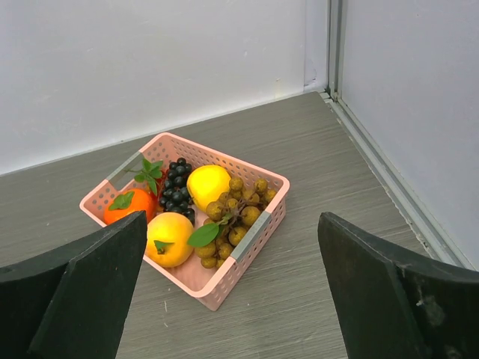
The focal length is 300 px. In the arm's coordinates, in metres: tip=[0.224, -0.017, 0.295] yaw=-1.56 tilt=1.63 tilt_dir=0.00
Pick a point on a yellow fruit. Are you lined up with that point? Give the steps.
Yellow fruit: pixel (208, 181)
Where the gripper would land if it went straight down: (283, 357)
Gap right in the picture ~ -0.087 m
Gap up in the picture ~ 0.237 m
Picture right, in the arm's axes = (cos(yaw), sin(yaw)) = (cos(-1.56), sin(-1.56)) = (0.011, -1.000)
Picture up, in the arm's axes = (-sin(yaw), cos(yaw)) = (1.000, 0.011)
Move = gap right * picture right + gap up * picture up = -0.087 * (0.011, -1.000) + 0.237 * (1.000, 0.011) = (0.236, 0.090) m
Target = tip + move = (0.224, -0.017) + (0.236, 0.090) = (0.460, 0.073) m
Distance to move = sqrt(0.236**2 + 0.090**2) = 0.253 m
Lined up (within 0.02 m)? 0.253 >= 0.02, so no
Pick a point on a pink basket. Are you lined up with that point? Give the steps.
Pink basket: pixel (210, 286)
Where the gripper would land if it went straight down: (283, 357)
Gap right in the picture ~ -0.071 m
Gap up in the picture ~ 0.059 m
Picture right, in the arm's axes = (cos(yaw), sin(yaw)) = (cos(-1.56), sin(-1.56)) = (0.011, -1.000)
Picture up, in the arm's axes = (-sin(yaw), cos(yaw)) = (1.000, 0.011)
Move = gap right * picture right + gap up * picture up = -0.071 * (0.011, -1.000) + 0.059 * (1.000, 0.011) = (0.058, 0.072) m
Target = tip + move = (0.224, -0.017) + (0.058, 0.072) = (0.282, 0.055) m
Distance to move = sqrt(0.058**2 + 0.072**2) = 0.092 m
Lined up (within 0.02 m)? 0.092 >= 0.02, so no
